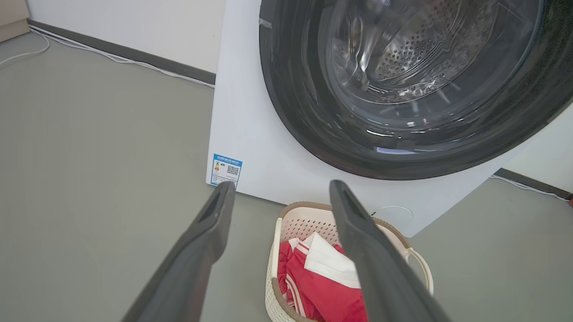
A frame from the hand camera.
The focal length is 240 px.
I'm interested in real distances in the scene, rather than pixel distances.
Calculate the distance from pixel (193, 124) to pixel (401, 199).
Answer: 692 millimetres
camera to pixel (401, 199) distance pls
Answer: 606 millimetres
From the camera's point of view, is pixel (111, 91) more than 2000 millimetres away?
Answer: No
